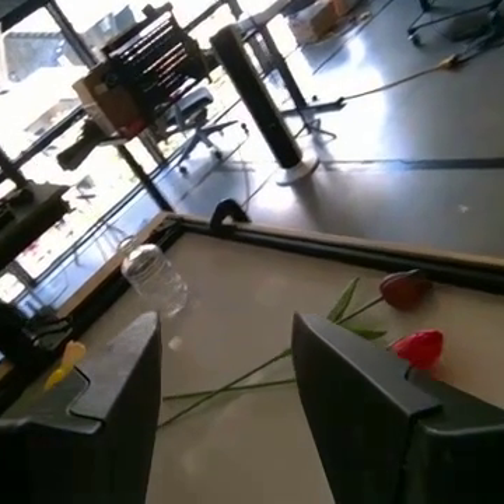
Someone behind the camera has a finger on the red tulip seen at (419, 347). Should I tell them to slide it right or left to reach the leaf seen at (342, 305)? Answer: left
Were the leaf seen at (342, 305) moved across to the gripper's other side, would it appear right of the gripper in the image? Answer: no
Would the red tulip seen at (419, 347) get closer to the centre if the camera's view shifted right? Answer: yes
